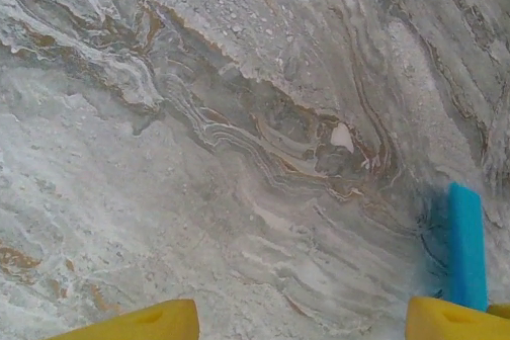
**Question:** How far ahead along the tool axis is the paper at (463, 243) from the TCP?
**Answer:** Roughly 18.6 cm ahead of the tips.

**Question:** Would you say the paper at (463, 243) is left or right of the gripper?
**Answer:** Easy: right.

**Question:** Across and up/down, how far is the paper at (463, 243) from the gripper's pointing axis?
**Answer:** Shift 12.8 cm to the right and 11.1 cm down.

